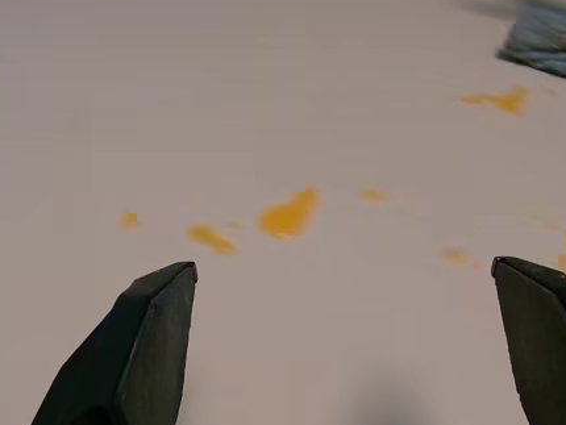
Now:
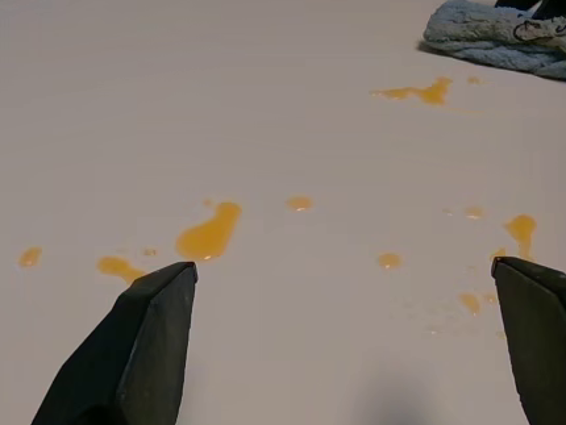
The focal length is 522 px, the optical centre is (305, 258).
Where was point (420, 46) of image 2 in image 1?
[499, 54]
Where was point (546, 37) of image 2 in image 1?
out of view
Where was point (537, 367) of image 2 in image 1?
on the gripper
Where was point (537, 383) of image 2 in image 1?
on the gripper
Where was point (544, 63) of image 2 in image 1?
out of view
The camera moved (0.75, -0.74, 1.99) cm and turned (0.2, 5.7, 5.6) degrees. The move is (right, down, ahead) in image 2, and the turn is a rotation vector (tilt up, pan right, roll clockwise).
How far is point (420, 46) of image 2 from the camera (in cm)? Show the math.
Match in image 1: (499, 54)
Lens distortion: small
Without the rotation = (499, 54) rotated by (-0.2, -5.7, -5.6) degrees = (422, 47)
Disparity in x = 422 − 420 = 2 px, too small to triangulate
Depth by eye ≈ 43.4 cm
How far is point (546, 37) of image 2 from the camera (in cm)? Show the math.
Match in image 1: out of view, so can't triangulate
Depth by eye ≈ 38.8 cm
